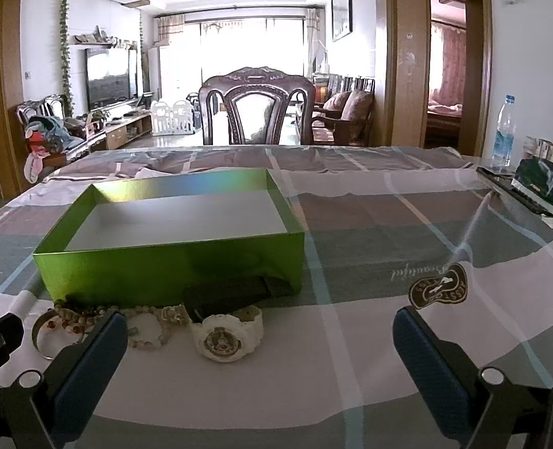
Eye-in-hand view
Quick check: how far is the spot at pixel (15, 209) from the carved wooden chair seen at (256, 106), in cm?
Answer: I'd say 88.0cm.
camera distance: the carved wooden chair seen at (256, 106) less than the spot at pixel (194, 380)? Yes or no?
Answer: No
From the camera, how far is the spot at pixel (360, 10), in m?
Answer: I'd say 2.721m.
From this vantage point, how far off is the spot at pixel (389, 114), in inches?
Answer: Looks like 83.9in.
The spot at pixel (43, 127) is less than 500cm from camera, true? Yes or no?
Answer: Yes
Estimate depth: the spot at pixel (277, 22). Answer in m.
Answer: I'd estimate 4.758m.
